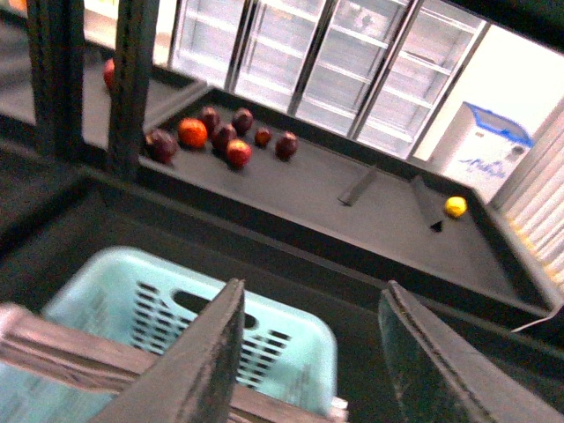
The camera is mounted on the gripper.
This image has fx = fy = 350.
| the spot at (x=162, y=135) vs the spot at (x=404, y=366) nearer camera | the spot at (x=404, y=366) |
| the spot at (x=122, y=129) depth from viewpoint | 67.2 centimeters |
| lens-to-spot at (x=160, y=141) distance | 93.2 centimeters |
